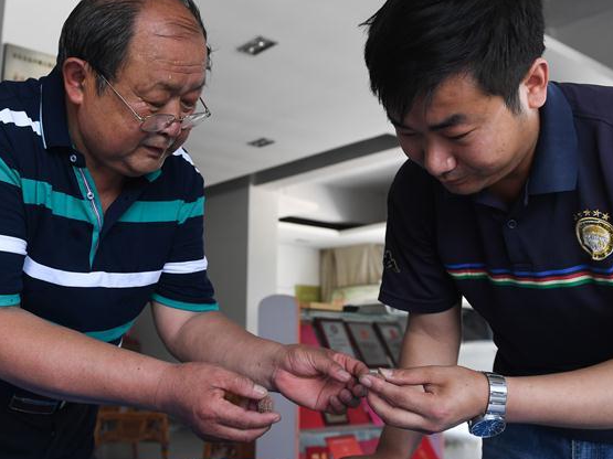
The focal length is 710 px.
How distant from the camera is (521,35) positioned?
111 cm

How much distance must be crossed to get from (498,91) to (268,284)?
299 inches

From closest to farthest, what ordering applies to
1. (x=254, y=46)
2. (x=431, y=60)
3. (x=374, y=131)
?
(x=431, y=60)
(x=254, y=46)
(x=374, y=131)

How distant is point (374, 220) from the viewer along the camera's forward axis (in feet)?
38.4

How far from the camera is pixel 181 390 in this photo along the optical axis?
99cm

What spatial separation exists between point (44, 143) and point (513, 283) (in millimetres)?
843

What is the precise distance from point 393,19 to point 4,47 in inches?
93.2

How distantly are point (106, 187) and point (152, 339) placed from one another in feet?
27.6

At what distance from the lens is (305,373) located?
4.23 ft

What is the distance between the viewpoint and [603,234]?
3.84 feet

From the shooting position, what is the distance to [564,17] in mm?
5828

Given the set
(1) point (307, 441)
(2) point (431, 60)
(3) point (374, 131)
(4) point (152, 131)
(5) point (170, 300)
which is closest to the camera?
(2) point (431, 60)

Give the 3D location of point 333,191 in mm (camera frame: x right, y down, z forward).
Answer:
(400, -586, 11123)

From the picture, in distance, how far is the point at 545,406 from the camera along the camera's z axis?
1063mm

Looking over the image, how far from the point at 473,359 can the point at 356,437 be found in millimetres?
3802

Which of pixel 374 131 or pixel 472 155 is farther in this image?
pixel 374 131

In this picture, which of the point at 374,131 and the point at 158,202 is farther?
the point at 374,131

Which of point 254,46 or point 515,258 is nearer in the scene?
point 515,258

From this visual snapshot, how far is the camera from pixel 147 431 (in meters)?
5.65

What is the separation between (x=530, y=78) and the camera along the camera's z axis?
1154 mm

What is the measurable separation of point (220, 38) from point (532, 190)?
358cm

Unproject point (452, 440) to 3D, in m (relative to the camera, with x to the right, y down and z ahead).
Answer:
(1.57, 2.29, 7.79)

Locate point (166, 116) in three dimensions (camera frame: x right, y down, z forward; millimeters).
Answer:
(-247, -199, 1241)
